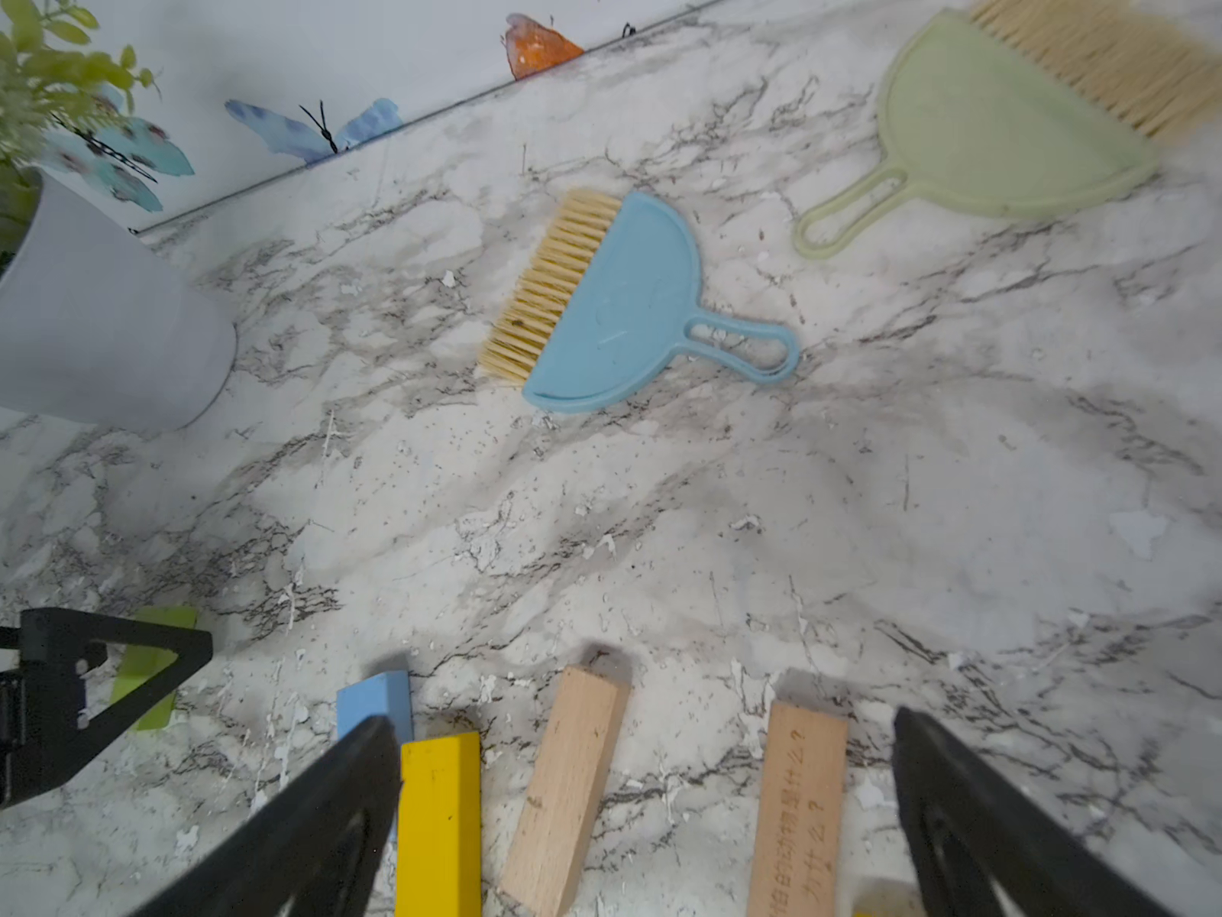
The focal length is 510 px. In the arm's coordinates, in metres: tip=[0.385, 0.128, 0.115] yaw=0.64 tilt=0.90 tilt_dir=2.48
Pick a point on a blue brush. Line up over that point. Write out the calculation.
Blue brush: at (594, 326)
Going straight down, the gripper lands at: (728, 715)
Gap right in the image: about -0.056 m
Gap up in the image: about 0.166 m
Image right, in the arm's axes = (cos(yaw), sin(yaw)) = (cos(0.64), sin(0.64)) = (0.802, 0.597)
Image up, in the arm's axes = (-sin(yaw), cos(yaw)) = (-0.597, 0.802)
Move = gap right * image right + gap up * image up = -0.056 * (0.802, 0.597) + 0.166 * (-0.597, 0.802) = (-0.144, 0.100) m
Goal = tip + move = (0.385, 0.128) + (-0.144, 0.100) = (0.241, 0.228) m
Distance to move = sqrt((-0.144)^2 + 0.100^2) = 0.175 m
Lined up to begin with (within 0.02 m)? 0.175 >= 0.02, so no
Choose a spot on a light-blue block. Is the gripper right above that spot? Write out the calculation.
Light-blue block: at (380, 695)
Going straight down, the gripper lands at: (728, 715)
Gap right in the image: about -0.151 m
Gap up in the image: about 0.004 m
Image right, in the arm's axes = (cos(yaw), sin(yaw)) = (cos(0.64), sin(0.64)) = (0.802, 0.597)
Image up, in the arm's axes = (-sin(yaw), cos(yaw)) = (-0.597, 0.802)
Move = gap right * image right + gap up * image up = -0.151 * (0.802, 0.597) + 0.004 * (-0.597, 0.802) = (-0.123, -0.087) m
Goal = tip + move = (0.385, 0.128) + (-0.123, -0.087) = (0.262, 0.041) m
Distance to move = sqrt((-0.123)^2 + (-0.087)^2) = 0.151 m
Lined up (within 0.02 m)? 0.151 >= 0.02, so no
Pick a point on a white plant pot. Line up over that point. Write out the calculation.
White plant pot: at (90, 338)
Going straight down, the gripper lands at: (728, 715)
Gap right in the image: about -0.323 m
Gap up in the image: about 0.168 m
Image right, in the arm's axes = (cos(yaw), sin(yaw)) = (cos(0.64), sin(0.64)) = (0.802, 0.597)
Image up, in the arm's axes = (-sin(yaw), cos(yaw)) = (-0.597, 0.802)
Move = gap right * image right + gap up * image up = -0.323 * (0.802, 0.597) + 0.168 * (-0.597, 0.802) = (-0.359, -0.058) m
Goal = tip + move = (0.385, 0.128) + (-0.359, -0.058) = (0.026, 0.070) m
Distance to move = sqrt((-0.359)^2 + (-0.058)^2) = 0.364 m
Lined up to begin with (within 0.02 m)? 0.364 >= 0.02, so no
